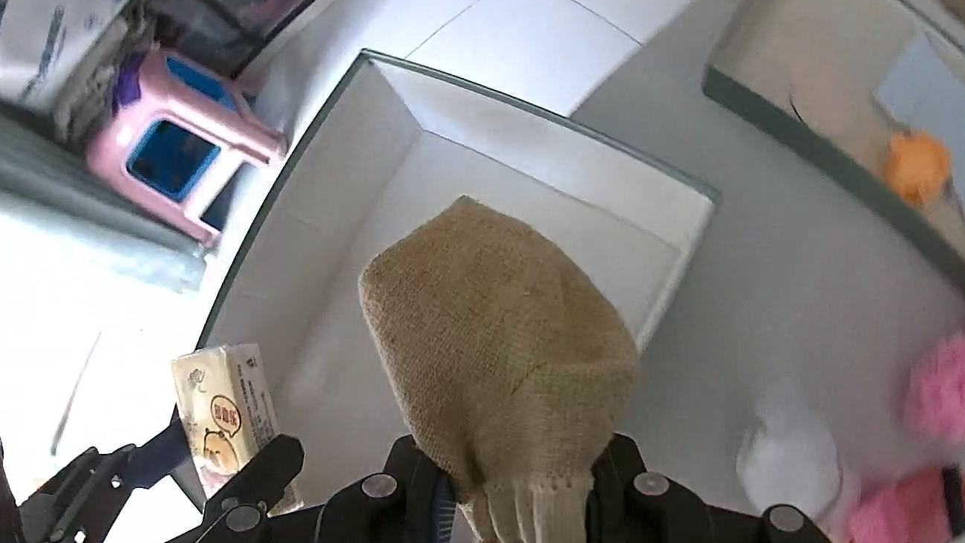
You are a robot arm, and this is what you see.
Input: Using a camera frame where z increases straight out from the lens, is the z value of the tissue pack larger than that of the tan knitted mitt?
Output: Yes
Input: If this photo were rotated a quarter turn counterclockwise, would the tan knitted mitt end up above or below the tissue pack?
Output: Above
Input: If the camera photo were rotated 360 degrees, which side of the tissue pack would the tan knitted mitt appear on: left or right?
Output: Right
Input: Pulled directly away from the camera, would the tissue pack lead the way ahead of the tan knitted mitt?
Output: Yes
